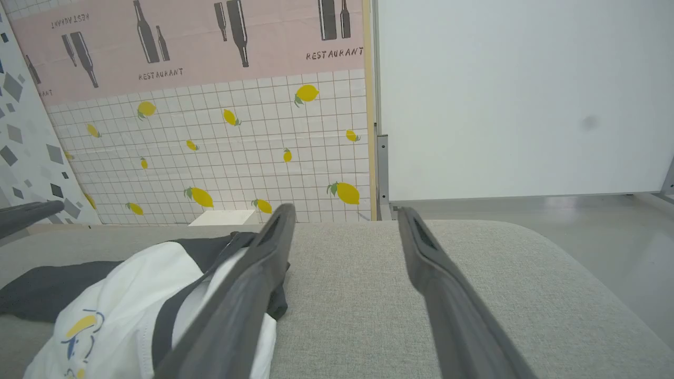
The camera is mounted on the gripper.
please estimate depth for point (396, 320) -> about 25.9 cm
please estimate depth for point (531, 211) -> about 101.6 cm
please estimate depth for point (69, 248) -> about 44.7 cm
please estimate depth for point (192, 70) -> about 80.6 cm
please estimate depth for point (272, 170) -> about 90.9 cm
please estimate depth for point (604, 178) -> about 92.1 cm
